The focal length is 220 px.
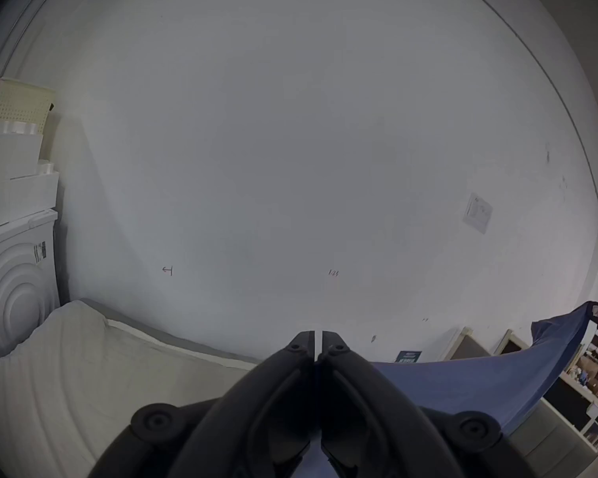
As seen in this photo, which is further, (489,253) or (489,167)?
(489,253)

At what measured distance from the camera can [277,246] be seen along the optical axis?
837 millimetres

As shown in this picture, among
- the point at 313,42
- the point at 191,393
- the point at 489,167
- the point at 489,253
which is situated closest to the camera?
the point at 191,393

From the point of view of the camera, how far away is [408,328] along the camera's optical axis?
40.13 inches

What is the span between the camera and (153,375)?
563 mm

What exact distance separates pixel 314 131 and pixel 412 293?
2.805ft

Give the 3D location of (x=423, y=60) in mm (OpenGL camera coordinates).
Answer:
(542, 826, -699)

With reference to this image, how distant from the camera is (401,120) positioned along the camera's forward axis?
76.9 centimetres

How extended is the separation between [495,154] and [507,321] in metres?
1.374

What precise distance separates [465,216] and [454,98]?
60.2 cm

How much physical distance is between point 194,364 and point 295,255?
1.898ft

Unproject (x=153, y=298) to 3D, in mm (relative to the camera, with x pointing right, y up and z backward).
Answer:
(-636, -251, -822)

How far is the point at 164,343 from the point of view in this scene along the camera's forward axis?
728 millimetres

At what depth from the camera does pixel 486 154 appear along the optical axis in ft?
2.771

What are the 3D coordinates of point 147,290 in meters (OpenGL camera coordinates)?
(-0.658, -0.218, -0.813)

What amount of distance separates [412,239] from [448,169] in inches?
14.87

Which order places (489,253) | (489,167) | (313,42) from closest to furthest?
(313,42) < (489,167) < (489,253)

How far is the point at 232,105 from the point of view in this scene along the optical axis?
2.283ft

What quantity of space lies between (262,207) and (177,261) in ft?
1.320

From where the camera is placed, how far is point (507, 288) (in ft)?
3.623

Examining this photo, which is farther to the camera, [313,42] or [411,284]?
[411,284]

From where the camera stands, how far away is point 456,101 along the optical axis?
0.762m
